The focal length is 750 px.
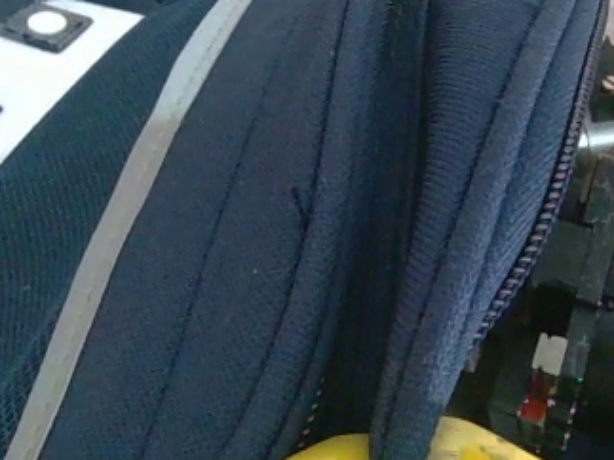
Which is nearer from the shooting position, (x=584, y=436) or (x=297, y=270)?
(x=297, y=270)

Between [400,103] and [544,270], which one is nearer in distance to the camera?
[400,103]

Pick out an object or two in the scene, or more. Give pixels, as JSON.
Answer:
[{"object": "backpack", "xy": [177, 230]}]

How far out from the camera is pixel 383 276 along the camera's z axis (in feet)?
0.31

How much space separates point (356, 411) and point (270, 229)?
1.11 inches

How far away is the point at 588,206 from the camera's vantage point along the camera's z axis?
182 millimetres

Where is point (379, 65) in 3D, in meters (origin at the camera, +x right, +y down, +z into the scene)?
(0.010, -0.023, 0.102)

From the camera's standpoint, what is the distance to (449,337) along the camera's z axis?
0.08m

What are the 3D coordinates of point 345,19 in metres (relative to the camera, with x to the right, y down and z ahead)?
(0.005, -0.030, 0.105)

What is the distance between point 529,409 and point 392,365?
120mm

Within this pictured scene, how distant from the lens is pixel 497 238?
0.08 meters

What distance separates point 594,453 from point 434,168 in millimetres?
144

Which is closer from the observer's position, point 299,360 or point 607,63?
point 299,360

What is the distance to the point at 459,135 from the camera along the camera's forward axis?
8.8 centimetres

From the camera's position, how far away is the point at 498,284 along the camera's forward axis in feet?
0.28

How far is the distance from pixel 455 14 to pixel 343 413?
0.179 ft

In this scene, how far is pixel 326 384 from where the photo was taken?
95mm

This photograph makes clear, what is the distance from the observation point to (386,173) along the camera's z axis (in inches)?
3.90
